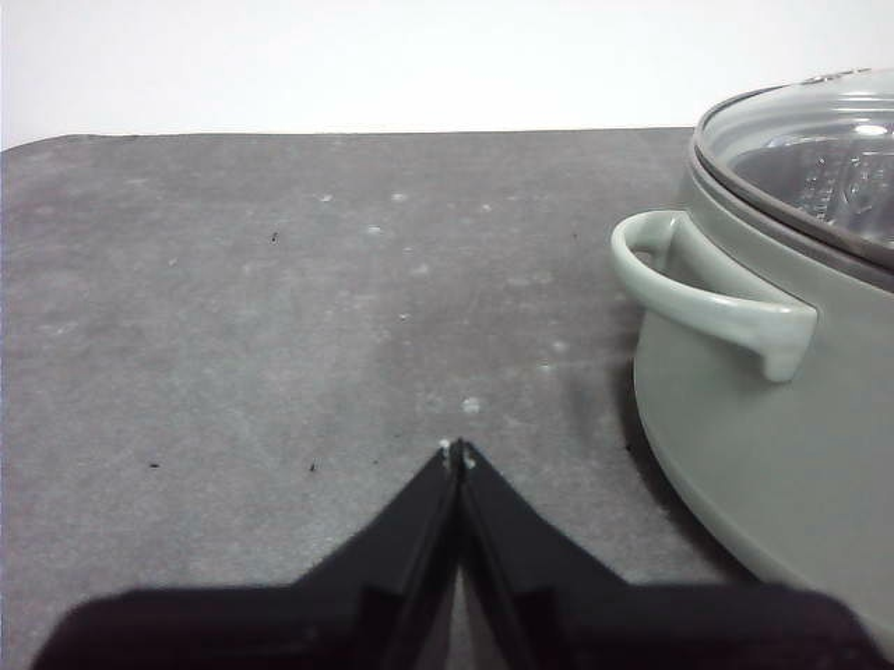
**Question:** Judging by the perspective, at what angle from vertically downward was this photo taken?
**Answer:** 56 degrees.

